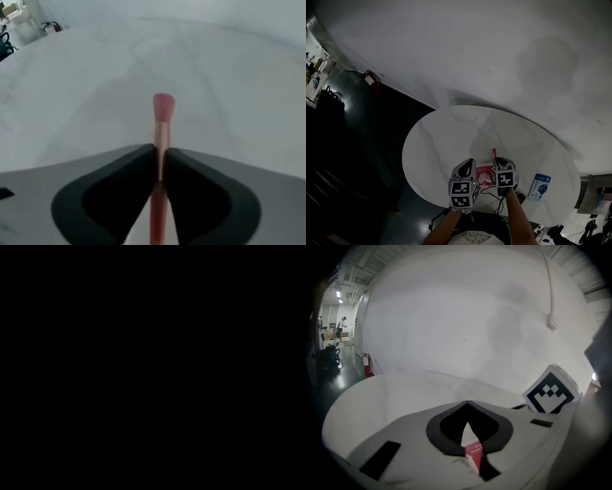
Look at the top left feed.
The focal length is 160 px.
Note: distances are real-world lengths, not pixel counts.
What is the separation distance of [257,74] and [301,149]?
0.106 meters

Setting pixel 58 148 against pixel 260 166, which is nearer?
pixel 260 166

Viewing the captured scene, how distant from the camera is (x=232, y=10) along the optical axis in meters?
0.213

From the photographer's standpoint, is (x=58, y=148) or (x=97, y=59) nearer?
(x=58, y=148)

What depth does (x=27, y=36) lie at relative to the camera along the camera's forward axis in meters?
2.142

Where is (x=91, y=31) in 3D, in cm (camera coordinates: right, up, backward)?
(-14.4, 19.4, -30.9)

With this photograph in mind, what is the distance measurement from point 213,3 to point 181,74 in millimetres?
170

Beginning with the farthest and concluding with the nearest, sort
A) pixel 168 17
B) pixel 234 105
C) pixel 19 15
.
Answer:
pixel 19 15 > pixel 168 17 > pixel 234 105

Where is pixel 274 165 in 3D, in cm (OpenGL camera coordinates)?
(10.8, -4.7, -13.3)

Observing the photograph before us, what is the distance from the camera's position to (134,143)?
0.559 feet

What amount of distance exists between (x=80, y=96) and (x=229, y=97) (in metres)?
0.193

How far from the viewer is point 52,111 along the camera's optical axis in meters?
0.208

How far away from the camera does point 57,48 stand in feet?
0.962

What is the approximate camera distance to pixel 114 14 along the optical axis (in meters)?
0.473

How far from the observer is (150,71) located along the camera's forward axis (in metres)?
0.218

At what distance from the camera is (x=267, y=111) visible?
15.7cm

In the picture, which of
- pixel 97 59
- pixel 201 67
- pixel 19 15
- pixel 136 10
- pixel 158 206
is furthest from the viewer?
pixel 19 15

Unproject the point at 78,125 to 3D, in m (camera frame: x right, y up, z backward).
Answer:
(-0.089, -0.007, -0.191)

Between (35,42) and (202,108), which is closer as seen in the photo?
(202,108)

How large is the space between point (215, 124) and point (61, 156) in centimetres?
16.9

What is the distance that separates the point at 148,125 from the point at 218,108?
0.079m

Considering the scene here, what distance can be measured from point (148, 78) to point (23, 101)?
0.681 feet

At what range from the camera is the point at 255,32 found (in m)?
0.218
